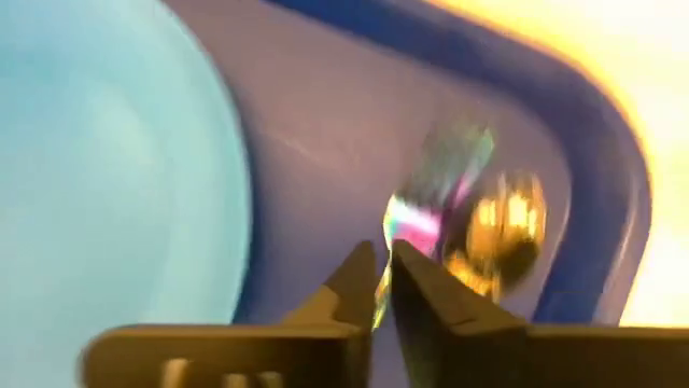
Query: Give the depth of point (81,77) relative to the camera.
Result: Approx. 15.7 centimeters.
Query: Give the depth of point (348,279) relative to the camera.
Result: Approx. 7.7 centimeters.
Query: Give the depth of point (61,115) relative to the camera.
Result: Approx. 15.6 centimeters.
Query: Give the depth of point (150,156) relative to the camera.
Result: Approx. 15.2 centimeters.
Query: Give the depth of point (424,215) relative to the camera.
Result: Approx. 14.3 centimeters.
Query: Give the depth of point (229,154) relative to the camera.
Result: Approx. 14.6 centimeters.
